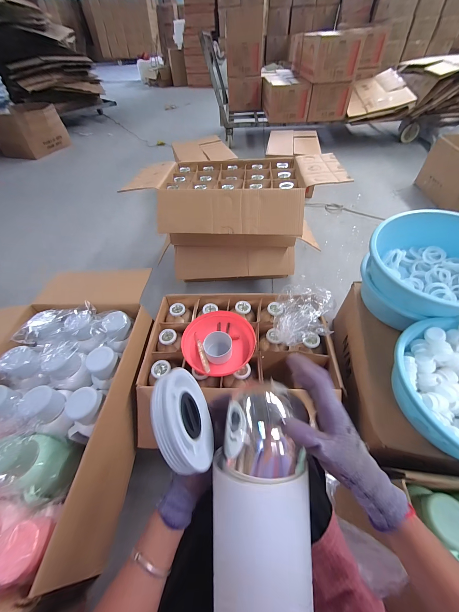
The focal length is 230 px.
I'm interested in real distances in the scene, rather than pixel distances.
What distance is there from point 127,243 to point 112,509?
145.9 centimetres

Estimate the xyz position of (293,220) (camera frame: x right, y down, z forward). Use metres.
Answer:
(0.244, -0.328, 0.880)

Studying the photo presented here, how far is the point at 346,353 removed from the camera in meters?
0.84

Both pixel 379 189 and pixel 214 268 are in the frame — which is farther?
pixel 379 189

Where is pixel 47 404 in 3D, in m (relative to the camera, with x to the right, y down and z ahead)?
(-0.489, 0.265, 0.628)

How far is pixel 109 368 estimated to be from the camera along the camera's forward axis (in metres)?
0.71

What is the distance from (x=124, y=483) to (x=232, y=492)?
1.642ft

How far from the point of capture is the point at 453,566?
0.23 meters

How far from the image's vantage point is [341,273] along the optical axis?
133.8cm

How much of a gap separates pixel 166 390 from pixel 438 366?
0.72 meters

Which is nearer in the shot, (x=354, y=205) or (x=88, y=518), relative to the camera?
(x=88, y=518)

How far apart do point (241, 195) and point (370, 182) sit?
1.85 meters

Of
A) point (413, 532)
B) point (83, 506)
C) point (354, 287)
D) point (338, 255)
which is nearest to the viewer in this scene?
point (413, 532)

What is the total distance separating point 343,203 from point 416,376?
1.58 meters

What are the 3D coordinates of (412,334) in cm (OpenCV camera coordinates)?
(48.4, 7.4, 61.4)

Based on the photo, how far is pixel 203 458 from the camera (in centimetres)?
29.7

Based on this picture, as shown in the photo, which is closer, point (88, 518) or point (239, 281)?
point (88, 518)

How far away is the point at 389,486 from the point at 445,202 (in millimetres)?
2185

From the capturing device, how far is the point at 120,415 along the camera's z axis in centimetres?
64.4

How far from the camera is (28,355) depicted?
0.72 m

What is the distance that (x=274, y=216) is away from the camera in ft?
2.92

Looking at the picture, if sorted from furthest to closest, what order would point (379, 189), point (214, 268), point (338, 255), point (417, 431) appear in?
1. point (379, 189)
2. point (338, 255)
3. point (214, 268)
4. point (417, 431)

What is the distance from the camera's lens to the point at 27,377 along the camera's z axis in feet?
2.33
